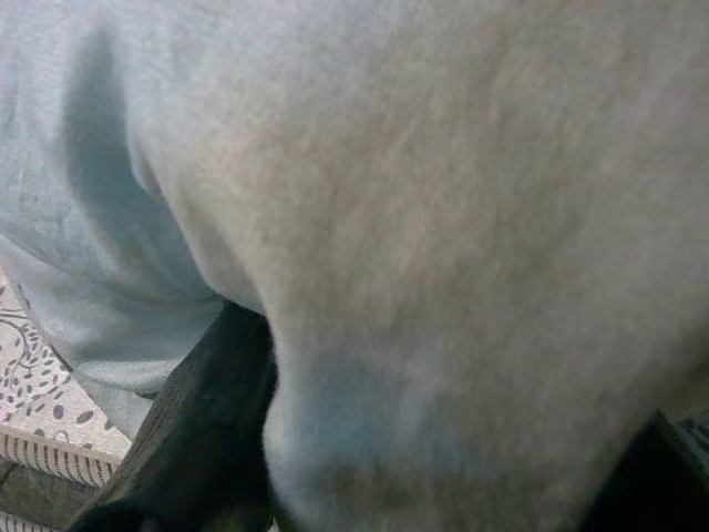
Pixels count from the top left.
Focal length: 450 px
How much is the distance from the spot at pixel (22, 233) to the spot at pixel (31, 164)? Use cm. ~1.9 cm.
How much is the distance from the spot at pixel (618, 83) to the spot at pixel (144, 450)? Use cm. ~7.5 cm.
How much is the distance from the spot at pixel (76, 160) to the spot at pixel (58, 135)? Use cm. ~0.4 cm.
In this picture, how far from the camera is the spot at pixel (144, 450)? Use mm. ~54 mm.
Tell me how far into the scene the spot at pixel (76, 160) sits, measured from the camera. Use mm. ~64 mm.
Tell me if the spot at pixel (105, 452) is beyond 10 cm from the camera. Yep.
